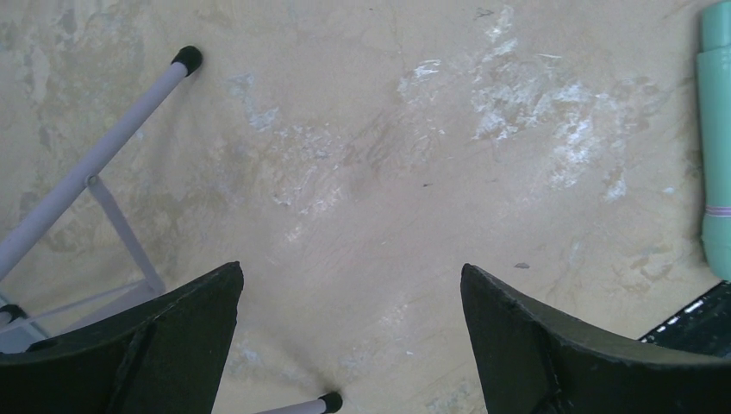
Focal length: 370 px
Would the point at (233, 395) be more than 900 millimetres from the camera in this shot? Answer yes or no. No
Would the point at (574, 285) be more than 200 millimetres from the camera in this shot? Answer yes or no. Yes
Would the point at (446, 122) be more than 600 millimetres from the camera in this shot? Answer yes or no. No
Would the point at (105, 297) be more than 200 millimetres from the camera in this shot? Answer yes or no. Yes
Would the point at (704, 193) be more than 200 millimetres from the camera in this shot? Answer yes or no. Yes
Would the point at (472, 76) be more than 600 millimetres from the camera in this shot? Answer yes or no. No
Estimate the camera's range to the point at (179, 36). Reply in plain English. That's 340 millimetres.
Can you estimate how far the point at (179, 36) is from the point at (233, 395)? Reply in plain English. I'd say 378 millimetres.
